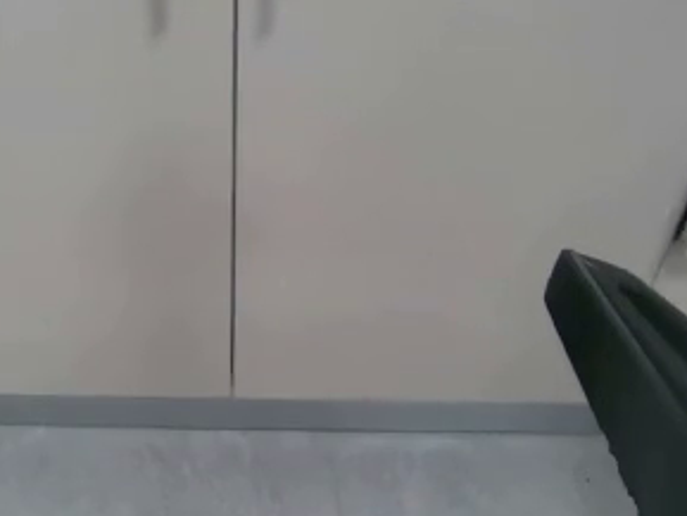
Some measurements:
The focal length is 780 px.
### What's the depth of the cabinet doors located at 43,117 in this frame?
619 mm

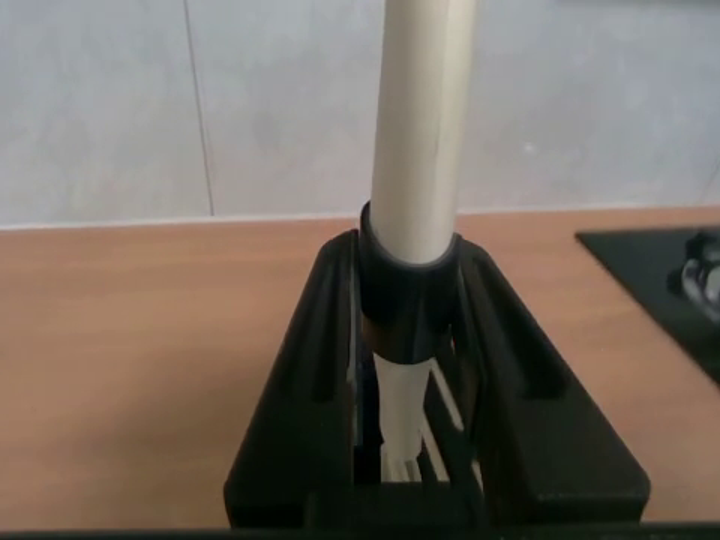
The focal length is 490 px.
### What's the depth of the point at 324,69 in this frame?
564 mm

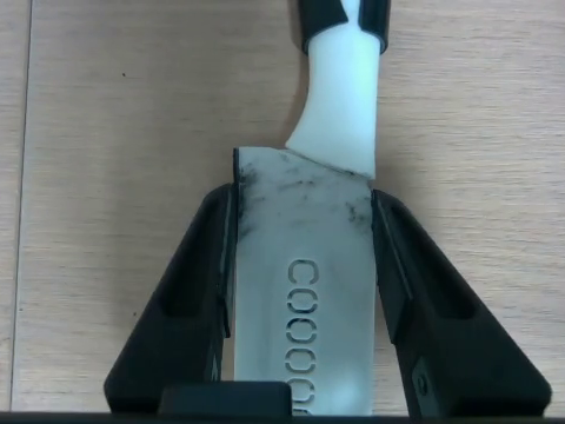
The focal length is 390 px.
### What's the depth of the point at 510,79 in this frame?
141 mm

